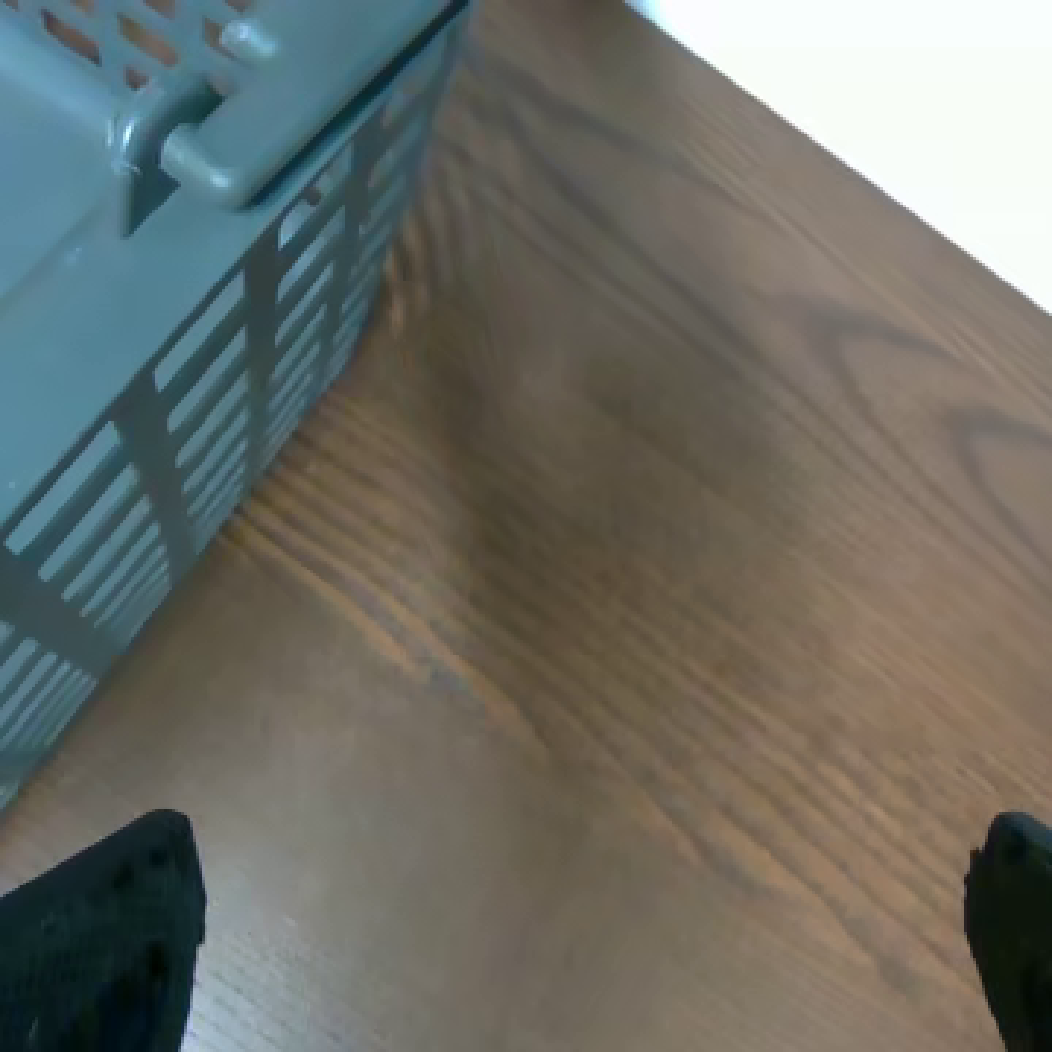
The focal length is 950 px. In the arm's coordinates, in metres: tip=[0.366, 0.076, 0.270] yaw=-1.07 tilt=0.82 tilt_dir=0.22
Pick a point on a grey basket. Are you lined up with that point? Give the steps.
Grey basket: at (24, 214)
Going straight down, the gripper lands at: (359, 846)
Offset right in the image: about -0.146 m
Offset up in the image: about 0.223 m
Image right, in the arm's axes = (cos(yaw), sin(yaw)) = (cos(-1.07), sin(-1.07)) = (0.480, -0.877)
Image up, in the arm's axes = (-sin(yaw), cos(yaw)) = (0.877, 0.480)
Move = offset right * image right + offset up * image up = -0.146 * (0.480, -0.877) + 0.223 * (0.877, 0.480) = (0.125, 0.235) m
Target = tip + move = (0.366, 0.076) + (0.125, 0.235) = (0.491, 0.311) m
Length of the move = sqrt(0.125^2 + 0.235^2) = 0.266 m
Lined up (within 0.02 m)? 0.266 >= 0.02, so no
